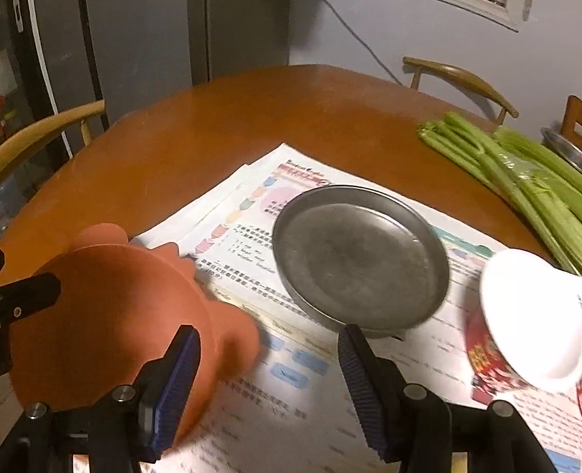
closer to camera (the spot at (511, 97) vs the spot at (504, 312)) - The spot at (504, 312).
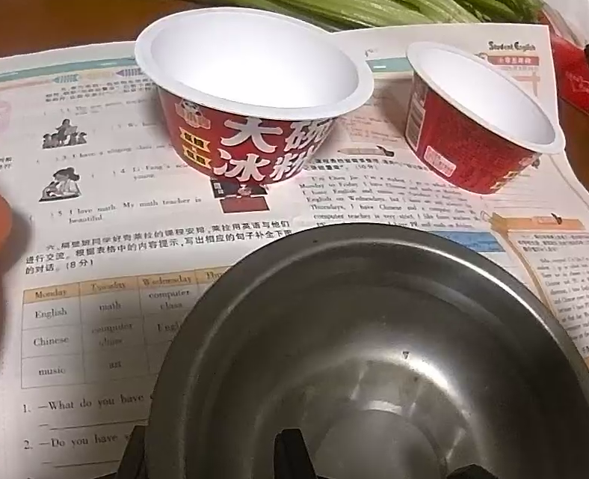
closer to camera (the spot at (309, 120) vs the spot at (344, 165)) - The spot at (309, 120).
